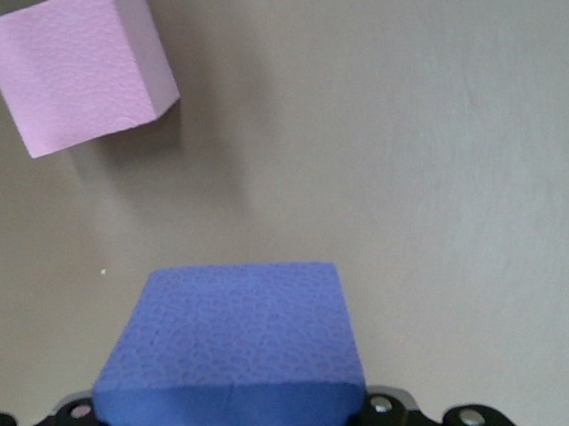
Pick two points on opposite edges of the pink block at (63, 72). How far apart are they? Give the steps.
True size ≈ 7.7 cm
Edges: (3, 94), (159, 39)
Apparent size = √((159 - 3)² + (94 - 39)²) = 165 px
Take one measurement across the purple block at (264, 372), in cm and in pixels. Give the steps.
True size ≈ 5.8 cm
Edges: (98, 379), (361, 368)
Apparent size = √((361 - 98)² + (379 - 368)²) = 263 px
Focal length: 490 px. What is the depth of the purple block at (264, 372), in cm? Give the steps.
Depth = focal length × true size / apparent size = 490 × 5.8 / 263 = 10.8 cm
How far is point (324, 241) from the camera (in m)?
0.291
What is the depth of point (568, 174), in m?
0.267
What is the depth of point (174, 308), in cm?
13.4
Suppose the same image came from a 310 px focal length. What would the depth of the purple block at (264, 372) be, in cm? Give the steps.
Depth = focal length × true size / apparent size = 310 × 5.8 / 263 = 6.8 cm
